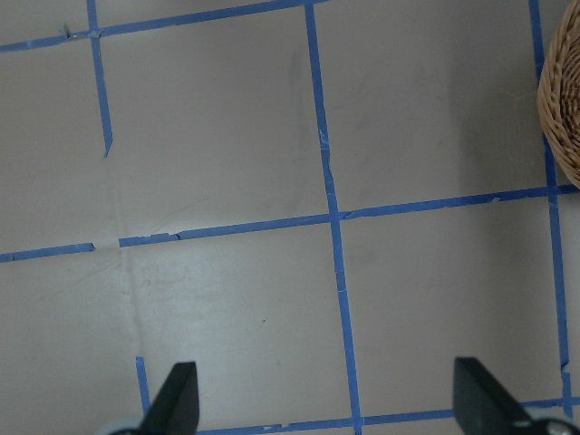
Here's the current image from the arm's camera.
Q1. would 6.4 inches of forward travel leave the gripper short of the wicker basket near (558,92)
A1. yes

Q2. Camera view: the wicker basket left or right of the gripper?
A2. right

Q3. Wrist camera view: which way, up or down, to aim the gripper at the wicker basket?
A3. up

